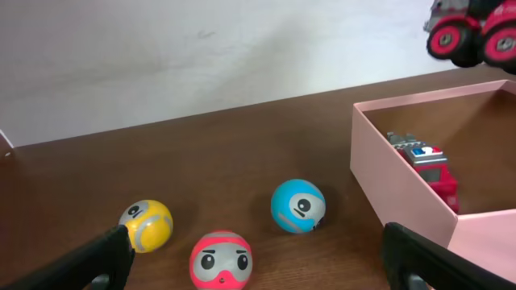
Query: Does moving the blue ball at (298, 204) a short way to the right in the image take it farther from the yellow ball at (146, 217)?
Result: yes
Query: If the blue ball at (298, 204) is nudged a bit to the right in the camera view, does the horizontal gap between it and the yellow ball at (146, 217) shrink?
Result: no
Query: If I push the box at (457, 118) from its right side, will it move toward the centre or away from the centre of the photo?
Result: toward the centre
